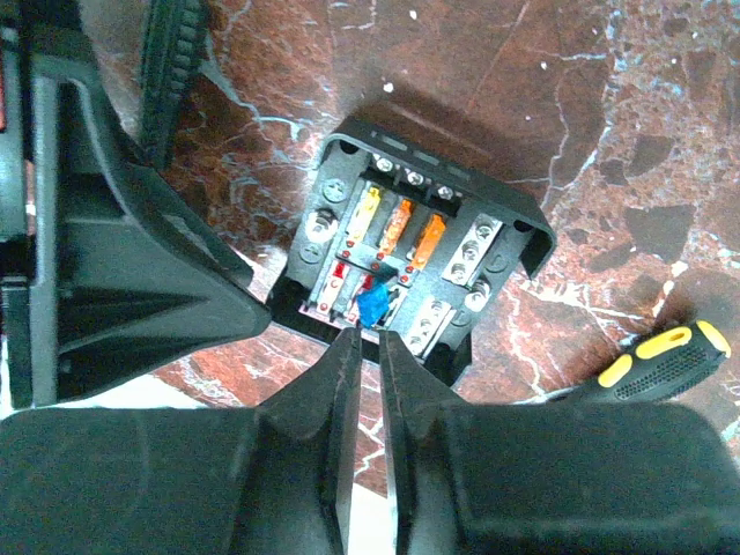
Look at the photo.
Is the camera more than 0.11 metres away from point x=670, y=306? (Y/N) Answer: Y
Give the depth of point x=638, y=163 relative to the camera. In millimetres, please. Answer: 169 millimetres or so.
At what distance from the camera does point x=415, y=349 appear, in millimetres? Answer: The camera is 199 millimetres from point x=415, y=349.
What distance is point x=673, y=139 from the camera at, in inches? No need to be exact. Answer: The camera is 6 inches from point x=673, y=139.
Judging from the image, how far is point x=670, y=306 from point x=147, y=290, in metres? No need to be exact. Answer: About 0.21 metres.
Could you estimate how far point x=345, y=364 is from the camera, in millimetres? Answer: I'd say 108 millimetres.
